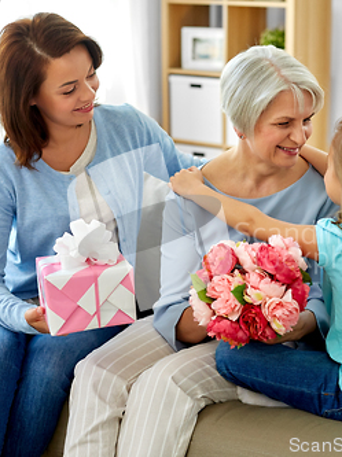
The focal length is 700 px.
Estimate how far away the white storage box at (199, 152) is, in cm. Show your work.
Edges: (175, 145), (223, 150)
Physical size: about 28.4 cm
Size in the image = sqrt((223 - 175)^2 + (150 - 145)^2) = 48 px
Distance = focal length * physical size / size in the image = 700 * 28.4 / 48 = 414.2 cm
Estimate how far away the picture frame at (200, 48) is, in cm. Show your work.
Edges: (202, 27), (202, 70)
Physical size: about 24.5 cm
Size in the image = 70 - 27 = 43 px
Distance = focal length * physical size / size in the image = 700 * 24.5 / 43 = 398.8 cm
